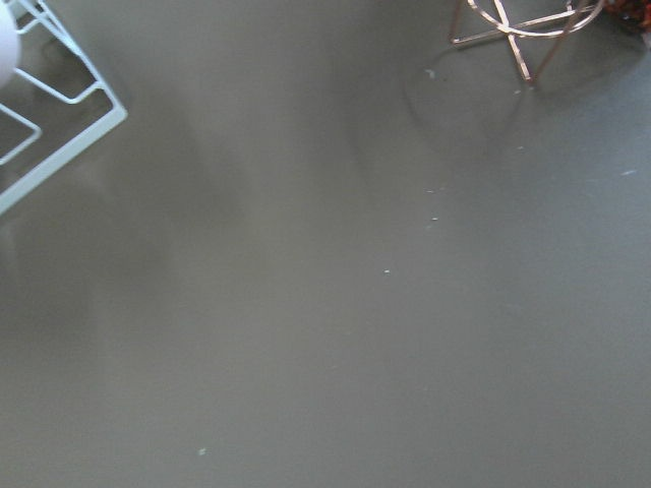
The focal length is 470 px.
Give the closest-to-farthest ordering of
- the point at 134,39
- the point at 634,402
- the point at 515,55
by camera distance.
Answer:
the point at 634,402 → the point at 515,55 → the point at 134,39

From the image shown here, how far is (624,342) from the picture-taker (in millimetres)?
314

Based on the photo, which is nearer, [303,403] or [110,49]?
[303,403]

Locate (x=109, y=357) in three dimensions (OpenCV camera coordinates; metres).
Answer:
(-0.166, 0.085, 0.363)

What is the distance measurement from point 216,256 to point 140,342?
87 millimetres

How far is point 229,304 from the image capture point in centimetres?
35.5

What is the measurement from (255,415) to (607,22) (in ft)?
1.258

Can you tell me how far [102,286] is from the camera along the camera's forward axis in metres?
0.371

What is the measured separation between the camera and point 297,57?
37.2 centimetres

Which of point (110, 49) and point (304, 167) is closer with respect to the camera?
point (304, 167)

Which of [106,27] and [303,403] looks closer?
[303,403]

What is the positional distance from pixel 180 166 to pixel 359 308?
179 millimetres

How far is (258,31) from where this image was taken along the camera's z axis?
37.9 cm

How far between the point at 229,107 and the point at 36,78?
0.176 m

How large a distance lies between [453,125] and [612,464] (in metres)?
0.253

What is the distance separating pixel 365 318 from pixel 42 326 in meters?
0.256

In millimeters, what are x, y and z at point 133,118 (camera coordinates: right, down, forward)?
(-156, -104, 384)

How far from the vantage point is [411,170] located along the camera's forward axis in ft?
1.144

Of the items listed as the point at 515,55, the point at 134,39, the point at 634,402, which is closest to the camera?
the point at 634,402

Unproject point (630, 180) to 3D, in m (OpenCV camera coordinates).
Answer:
(0.211, -0.046, 0.327)

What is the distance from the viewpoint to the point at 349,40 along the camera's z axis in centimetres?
36.8

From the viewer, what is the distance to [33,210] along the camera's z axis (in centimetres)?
38.7

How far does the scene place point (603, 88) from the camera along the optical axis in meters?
0.337
